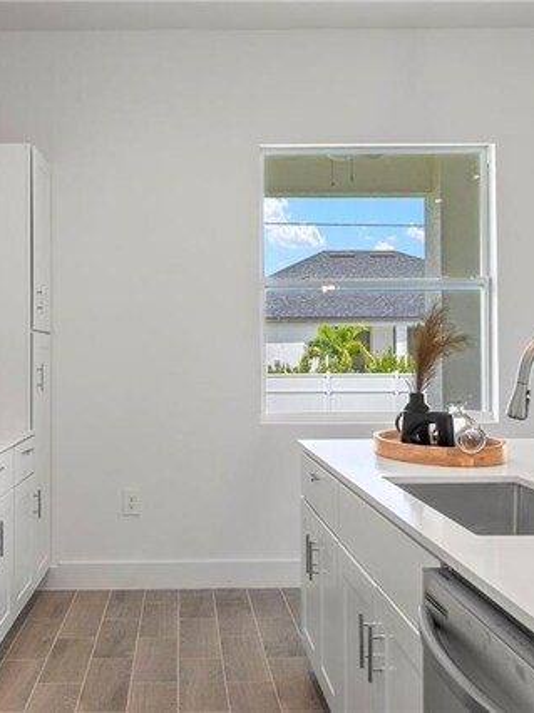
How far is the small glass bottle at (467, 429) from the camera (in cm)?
192.9
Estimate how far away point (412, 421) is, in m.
2.11
